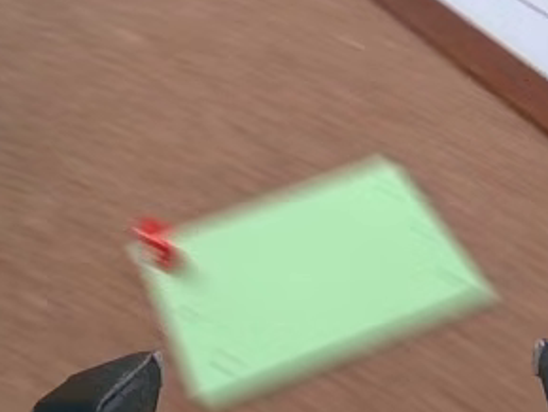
Question: Does moving the green note a short way to the left in the image take it farther from the red pushpin?
Answer: No.

Question: Which direction, left or right as seen by the camera, moves the green note horizontally farther from the red pushpin?
Answer: Right.

